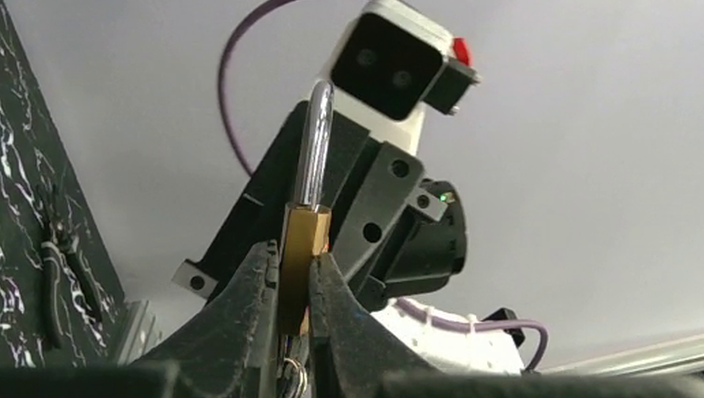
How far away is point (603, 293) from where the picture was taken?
0.904 metres

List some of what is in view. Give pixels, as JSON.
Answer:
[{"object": "key", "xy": [289, 385]}]

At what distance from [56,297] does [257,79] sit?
1.106 feet

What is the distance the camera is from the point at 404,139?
0.269 meters

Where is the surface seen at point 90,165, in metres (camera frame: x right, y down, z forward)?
(-0.330, -0.042, 0.719)

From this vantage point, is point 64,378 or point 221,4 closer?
point 64,378

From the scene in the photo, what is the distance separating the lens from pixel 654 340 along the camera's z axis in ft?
3.156

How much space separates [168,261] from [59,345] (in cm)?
25.7

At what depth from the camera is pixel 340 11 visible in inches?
27.46

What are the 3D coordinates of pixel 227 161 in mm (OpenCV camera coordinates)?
(-161, -48, 748)

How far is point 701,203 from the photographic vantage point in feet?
2.773

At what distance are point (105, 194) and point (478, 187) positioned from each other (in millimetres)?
487

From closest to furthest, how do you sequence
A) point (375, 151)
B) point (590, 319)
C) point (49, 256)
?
point (375, 151) → point (49, 256) → point (590, 319)

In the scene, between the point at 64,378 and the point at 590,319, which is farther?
the point at 590,319

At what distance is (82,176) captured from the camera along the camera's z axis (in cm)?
71.7

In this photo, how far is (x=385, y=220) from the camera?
0.230 meters

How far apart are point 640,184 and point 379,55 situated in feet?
2.221

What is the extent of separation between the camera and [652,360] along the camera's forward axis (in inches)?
37.21
